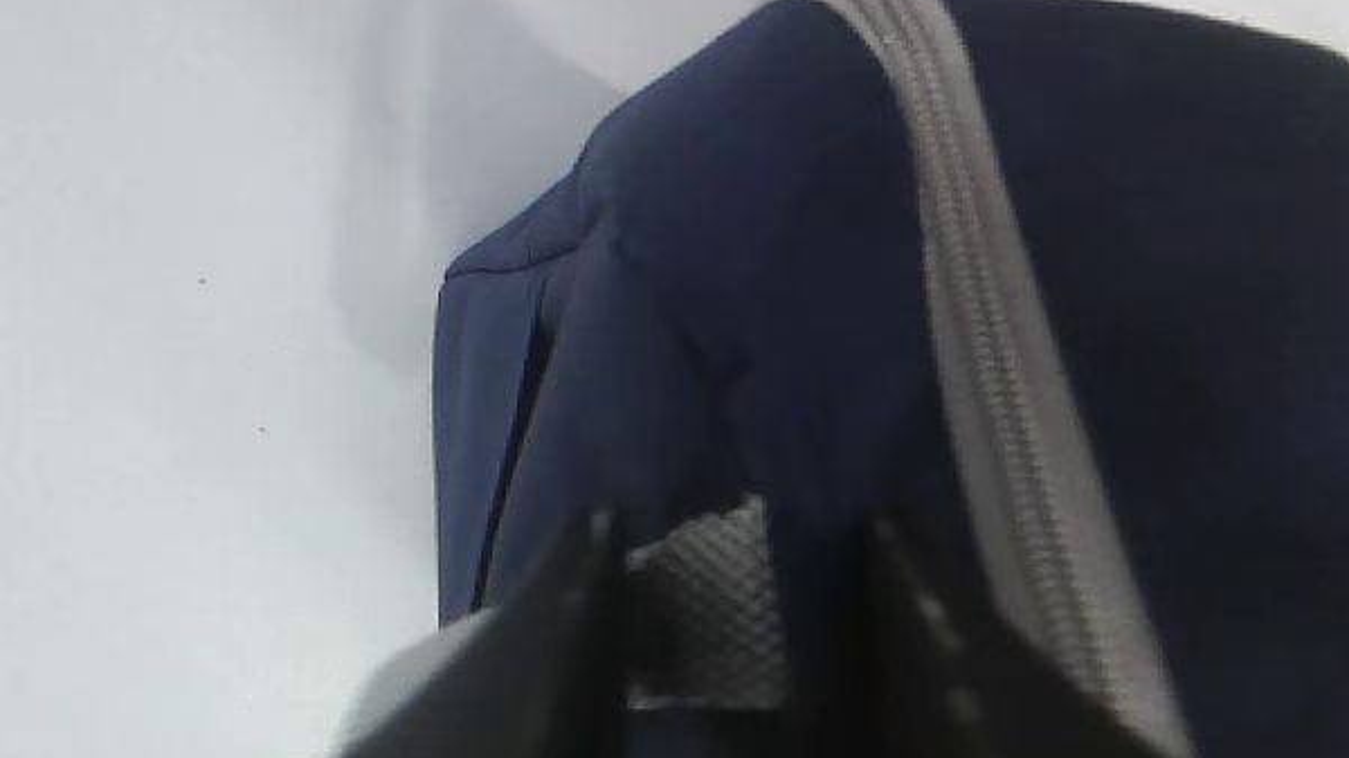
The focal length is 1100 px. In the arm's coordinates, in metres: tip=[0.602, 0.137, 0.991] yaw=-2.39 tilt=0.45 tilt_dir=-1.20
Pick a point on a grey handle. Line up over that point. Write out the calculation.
Grey handle: at (709, 630)
Where the gripper would land: (745, 626)
Gap right in the picture ≈ -0.007 m
Gap up in the picture ≈ 0.004 m
Picture right, in the arm's axes = (cos(yaw), sin(yaw)) = (cos(-2.39), sin(-2.39)) = (-0.731, -0.683)
Picture up, in the arm's axes = (-sin(yaw), cos(yaw)) = (0.683, -0.731)
Move = gap right * picture right + gap up * picture up = -0.007 * (-0.731, -0.683) + 0.004 * (0.683, -0.731) = (0.008, 0.002) m
New position = tip + move = (0.602, 0.137) + (0.008, 0.002) = (0.610, 0.139) m
Length of the move = sqrt(0.008^2 + 0.002^2) = 0.008 m
Lined up before moving (within 0.02 m)? 0.008 < 0.02, so yes
